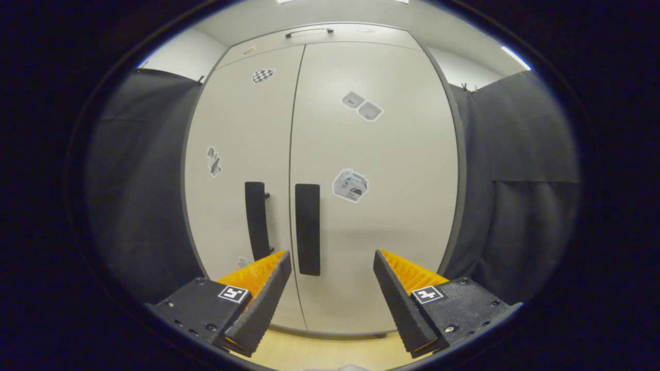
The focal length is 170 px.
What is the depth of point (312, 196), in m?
0.203
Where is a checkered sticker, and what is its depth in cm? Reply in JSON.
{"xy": [262, 75], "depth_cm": 22.0}
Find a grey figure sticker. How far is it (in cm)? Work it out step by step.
Position in the image: (349, 184)
Edge pixels: (336, 177), (364, 194)
Span in pixels = sqrt((364 - 336)^2 + (194 - 177)^2) = 33 px
True span ≈ 4.6 cm
Distance from the camera = focal length * true span / span in pixels = 170 * 4.6 / 33 = 23.7 cm
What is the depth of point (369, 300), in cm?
23.9
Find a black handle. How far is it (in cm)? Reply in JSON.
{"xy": [308, 191], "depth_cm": 20.3}
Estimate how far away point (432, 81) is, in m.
0.188
